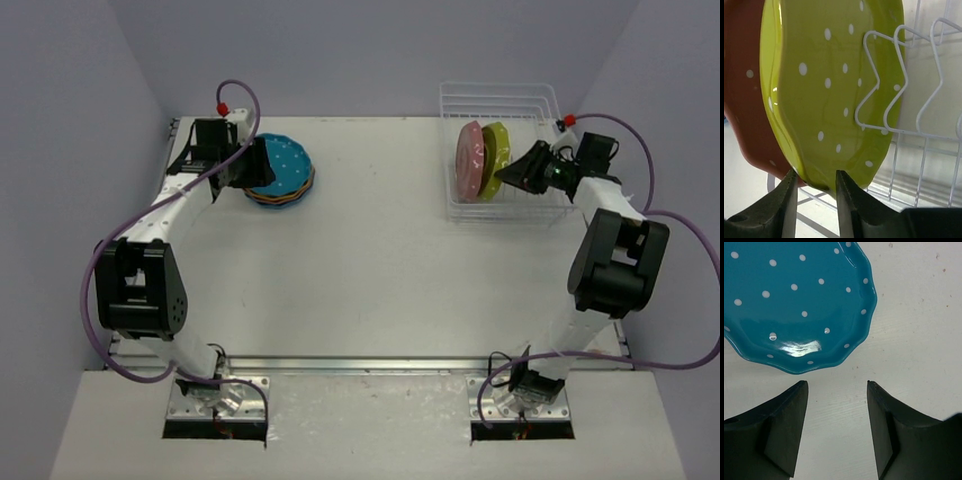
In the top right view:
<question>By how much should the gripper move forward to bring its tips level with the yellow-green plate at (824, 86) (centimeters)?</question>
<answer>5.3 cm</answer>
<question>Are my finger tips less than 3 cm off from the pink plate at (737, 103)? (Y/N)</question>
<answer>N</answer>
